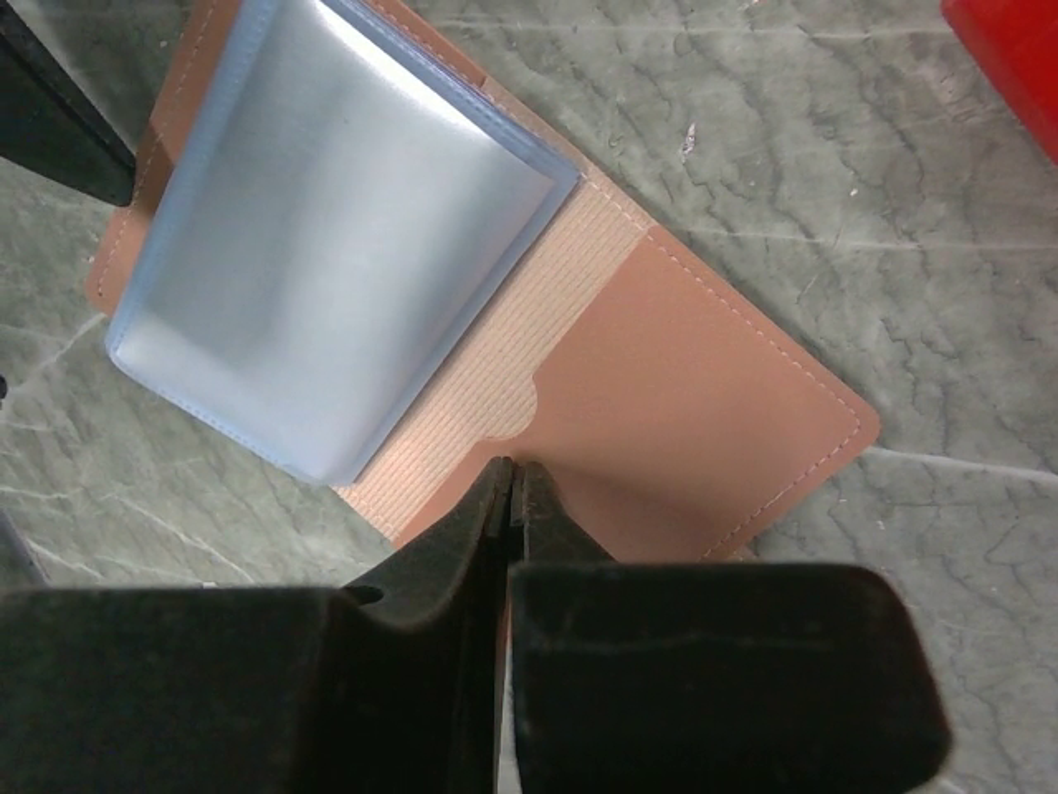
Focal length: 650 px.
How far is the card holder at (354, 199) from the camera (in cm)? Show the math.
True size ≈ 6.7 cm
Opposite edges: (187, 145), (455, 341)
Size in pixels = sqrt((455 - 187)^2 + (341 - 145)^2) = 332 px
Depth = focal length * true size / size in pixels = 650 * 6.7 / 332 = 13.1 cm
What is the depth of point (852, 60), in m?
0.110
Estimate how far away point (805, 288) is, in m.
0.124
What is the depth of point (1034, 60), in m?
0.078
